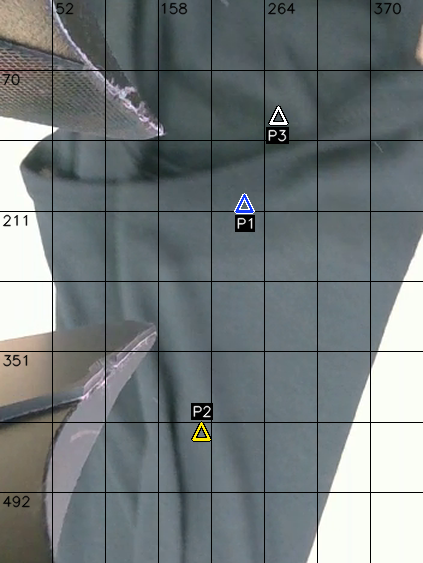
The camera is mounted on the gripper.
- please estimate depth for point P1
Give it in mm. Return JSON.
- {"answer_mm": 218}
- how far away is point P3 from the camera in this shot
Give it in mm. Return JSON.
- {"answer_mm": 201}
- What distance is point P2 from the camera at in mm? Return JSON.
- {"answer_mm": 270}
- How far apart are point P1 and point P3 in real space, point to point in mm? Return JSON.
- {"answer_mm": 42}
